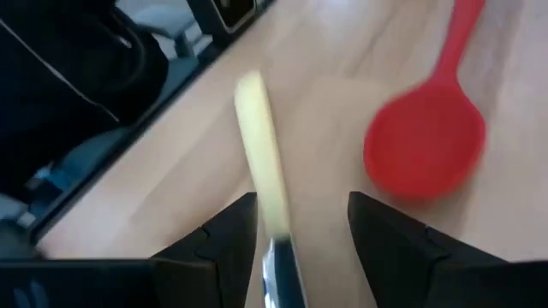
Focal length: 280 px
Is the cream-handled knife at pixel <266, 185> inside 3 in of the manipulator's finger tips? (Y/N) Y.
